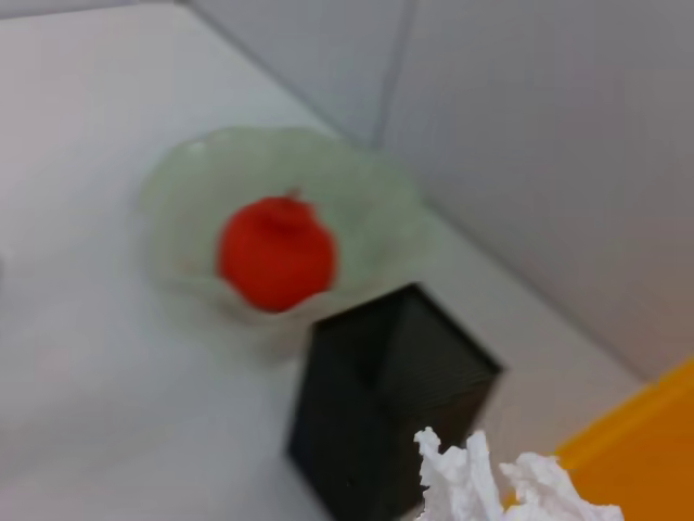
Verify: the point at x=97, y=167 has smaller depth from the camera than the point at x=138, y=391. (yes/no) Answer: No
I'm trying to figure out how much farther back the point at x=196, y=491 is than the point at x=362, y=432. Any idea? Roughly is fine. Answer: 5 cm.
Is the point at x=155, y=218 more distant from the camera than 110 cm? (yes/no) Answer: No
